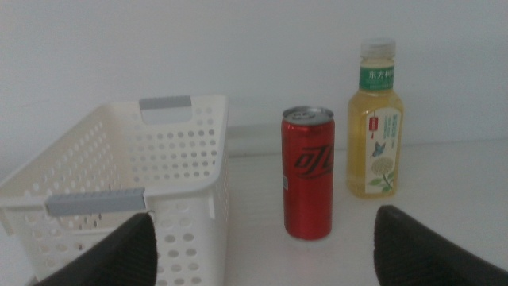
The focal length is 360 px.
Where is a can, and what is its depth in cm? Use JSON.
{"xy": [309, 174], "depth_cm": 38.0}
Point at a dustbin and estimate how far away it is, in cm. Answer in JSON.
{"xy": [175, 160], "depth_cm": 53.2}
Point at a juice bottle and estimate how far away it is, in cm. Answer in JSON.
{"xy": [375, 131], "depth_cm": 45.9}
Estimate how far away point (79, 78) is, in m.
0.584
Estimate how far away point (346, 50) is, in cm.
57.6
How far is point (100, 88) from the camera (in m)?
0.592
